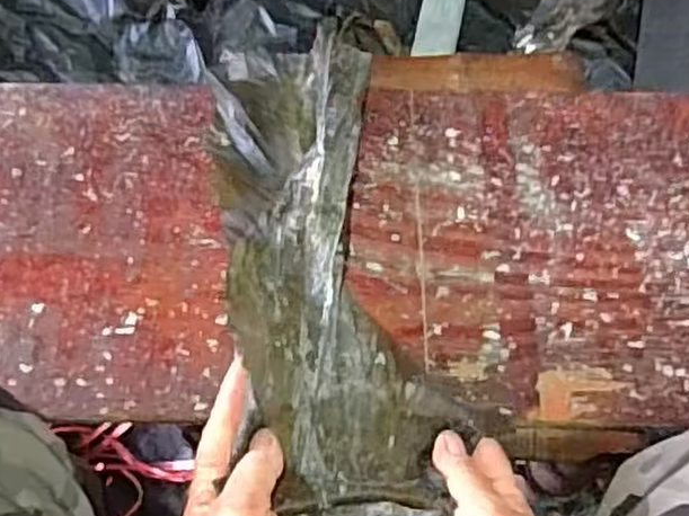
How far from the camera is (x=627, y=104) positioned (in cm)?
60.3

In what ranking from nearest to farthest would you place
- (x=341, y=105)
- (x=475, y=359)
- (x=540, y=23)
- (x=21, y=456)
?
(x=21, y=456)
(x=475, y=359)
(x=341, y=105)
(x=540, y=23)

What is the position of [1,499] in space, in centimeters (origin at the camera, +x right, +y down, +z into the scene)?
(-16.6, 11.7, 37.9)

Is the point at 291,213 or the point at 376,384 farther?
the point at 291,213

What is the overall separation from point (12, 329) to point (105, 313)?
0.06 metres

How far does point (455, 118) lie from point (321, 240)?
0.16 meters

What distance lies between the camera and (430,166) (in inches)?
22.51

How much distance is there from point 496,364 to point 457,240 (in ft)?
0.29

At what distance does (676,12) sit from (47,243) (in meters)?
0.81

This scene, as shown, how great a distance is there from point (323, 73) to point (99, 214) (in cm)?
18.5

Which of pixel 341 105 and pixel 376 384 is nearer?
pixel 376 384

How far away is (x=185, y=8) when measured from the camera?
3.164 ft

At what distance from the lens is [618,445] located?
0.51 meters

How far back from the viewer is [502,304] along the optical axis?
20.73 inches

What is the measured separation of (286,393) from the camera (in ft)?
1.43

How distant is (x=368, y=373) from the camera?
17.49 inches

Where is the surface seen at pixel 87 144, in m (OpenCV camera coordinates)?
(-0.181, -0.078, 0.565)

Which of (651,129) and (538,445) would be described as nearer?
(538,445)

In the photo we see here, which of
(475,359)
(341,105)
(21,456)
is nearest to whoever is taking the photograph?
(21,456)

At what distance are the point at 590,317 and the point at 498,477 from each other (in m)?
0.15

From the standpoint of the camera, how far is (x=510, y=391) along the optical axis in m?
0.50

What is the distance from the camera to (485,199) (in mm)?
561

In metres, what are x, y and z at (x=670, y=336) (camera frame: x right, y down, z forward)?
(0.207, 0.051, 0.523)
